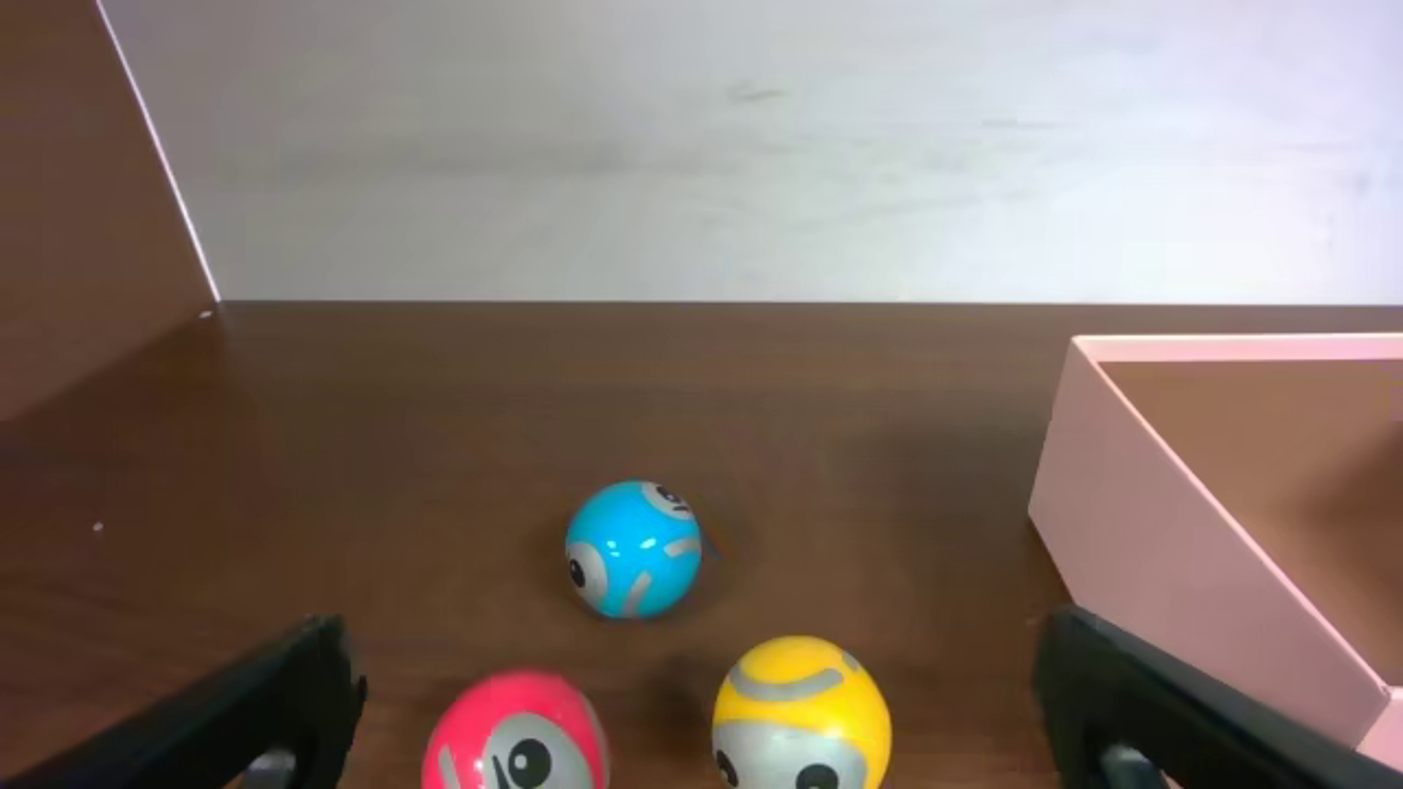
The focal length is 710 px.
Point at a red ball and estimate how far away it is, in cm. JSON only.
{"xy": [518, 733], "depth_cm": 20.9}
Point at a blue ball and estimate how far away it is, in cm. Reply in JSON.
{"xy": [636, 535], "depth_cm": 29.4}
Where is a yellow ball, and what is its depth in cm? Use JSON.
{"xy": [801, 722], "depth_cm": 21.4}
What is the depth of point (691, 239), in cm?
61.1
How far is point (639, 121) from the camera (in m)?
0.568
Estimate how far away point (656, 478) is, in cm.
41.3
